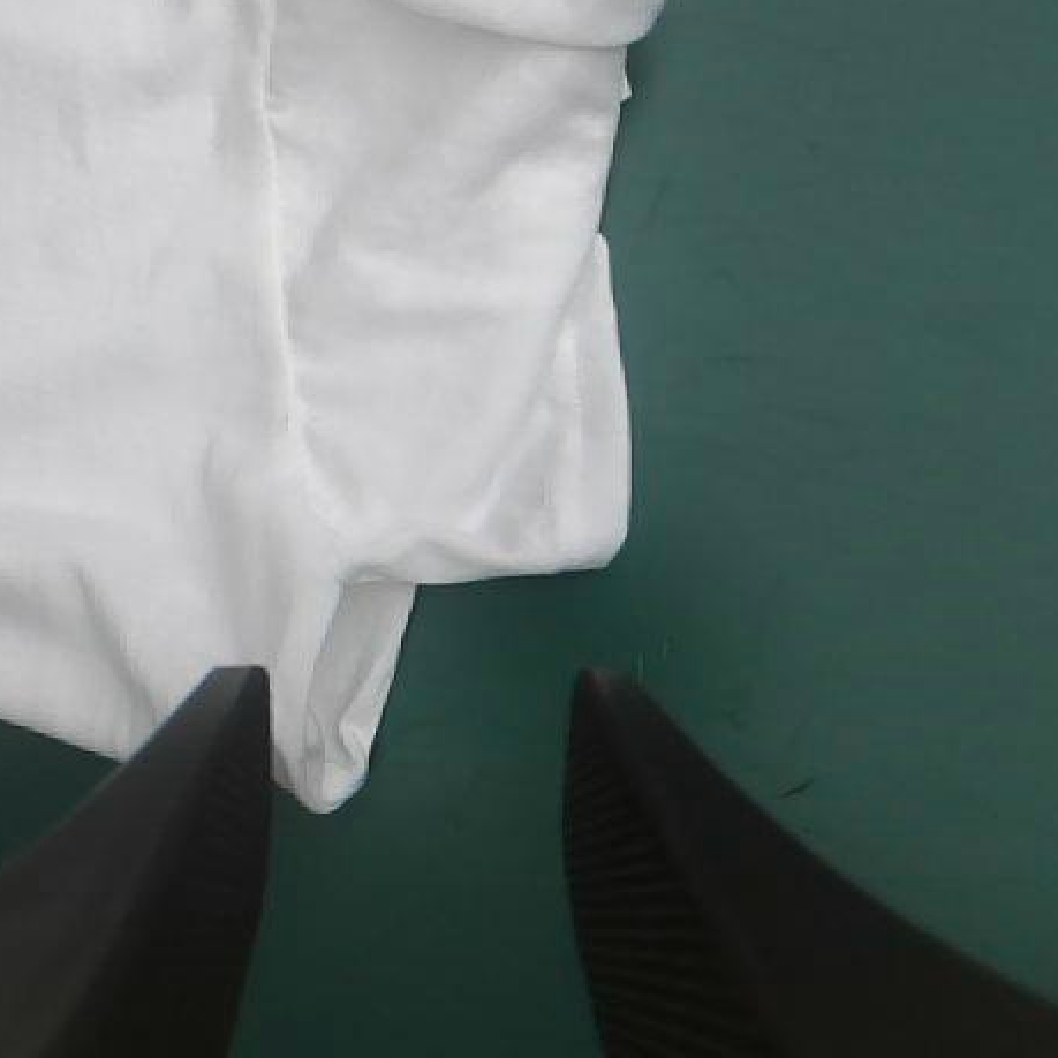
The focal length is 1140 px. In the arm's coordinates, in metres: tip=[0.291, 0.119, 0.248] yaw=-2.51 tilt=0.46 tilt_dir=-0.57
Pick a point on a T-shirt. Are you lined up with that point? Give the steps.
T-shirt: at (432, 413)
Going straight down, the gripper lands at: (524, 623)
Gap right in the picture ≈ -0.023 m
Gap up in the picture ≈ 0.052 m
Picture right, in the arm's axes = (cos(yaw), sin(yaw)) = (cos(-2.51), sin(-2.51)) = (-0.807, -0.590)
Picture up, in the arm's axes = (-sin(yaw), cos(yaw)) = (0.590, -0.807)
Move = gap right * picture right + gap up * picture up = -0.023 * (-0.807, -0.590) + 0.052 * (0.590, -0.807) = (0.049, -0.028) m
Goal = tip + move = (0.291, 0.119) + (0.049, -0.028) = (0.340, 0.091) m
Length of the move = sqrt(0.049^2 + (-0.028)^2) = 0.056 m
Lined up (within 0.02 m)? 0.056 >= 0.02, so no
